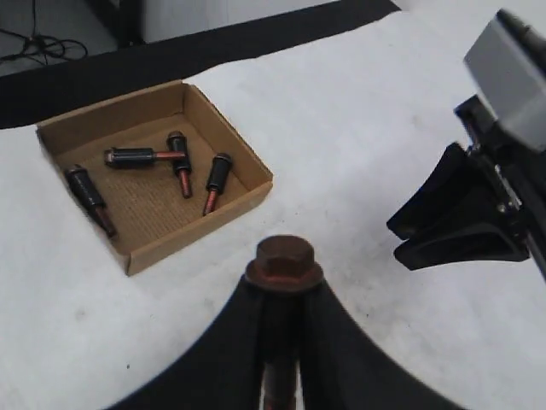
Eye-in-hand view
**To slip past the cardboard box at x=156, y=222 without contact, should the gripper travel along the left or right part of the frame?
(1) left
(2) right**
(2) right

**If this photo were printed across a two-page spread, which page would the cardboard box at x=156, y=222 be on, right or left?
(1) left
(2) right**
(1) left

